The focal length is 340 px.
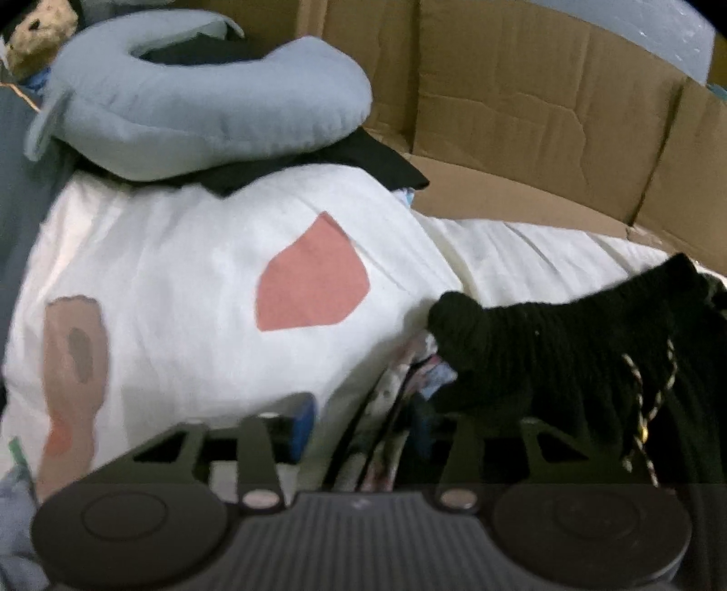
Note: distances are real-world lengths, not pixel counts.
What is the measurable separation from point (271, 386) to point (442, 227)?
17.3 centimetres

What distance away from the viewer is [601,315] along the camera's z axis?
185mm

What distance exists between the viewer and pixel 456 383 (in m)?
0.165

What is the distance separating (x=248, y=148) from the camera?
0.186 meters

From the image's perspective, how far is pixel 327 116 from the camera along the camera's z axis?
20.7cm

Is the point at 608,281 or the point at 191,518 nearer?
the point at 191,518

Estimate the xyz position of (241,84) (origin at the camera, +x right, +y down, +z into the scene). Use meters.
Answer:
(-0.075, -0.146, 0.164)

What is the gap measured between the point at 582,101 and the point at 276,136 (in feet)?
0.986

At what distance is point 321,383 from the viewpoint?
165 mm

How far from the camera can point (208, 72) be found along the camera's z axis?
0.504 ft

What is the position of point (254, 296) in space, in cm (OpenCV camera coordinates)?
(-5.5, -1.1, 16.7)

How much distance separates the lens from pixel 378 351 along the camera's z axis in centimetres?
17.7

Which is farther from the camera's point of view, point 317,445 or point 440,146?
point 440,146

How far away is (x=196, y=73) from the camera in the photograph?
149 mm

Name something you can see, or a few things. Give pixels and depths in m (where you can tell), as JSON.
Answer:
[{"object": "braided drawstring", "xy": [652, 413]}, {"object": "grey-blue neck pillow", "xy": [204, 105], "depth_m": 0.155}, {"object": "white pillow", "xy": [204, 272], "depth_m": 0.166}, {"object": "stuffed toy", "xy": [32, 32]}, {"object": "white bedsheet", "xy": [522, 254], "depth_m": 0.234}]

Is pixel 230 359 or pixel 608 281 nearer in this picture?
pixel 230 359

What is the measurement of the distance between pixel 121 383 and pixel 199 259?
83 millimetres

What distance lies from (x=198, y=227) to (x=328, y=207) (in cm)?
7.8
